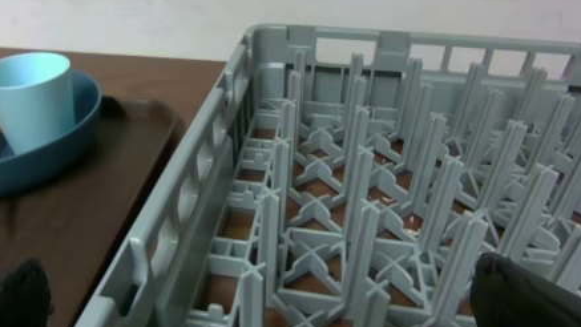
### whats the distance to the bowl at (1, 173) from the gripper fingers
Give it in mm. No need to be exact.
312

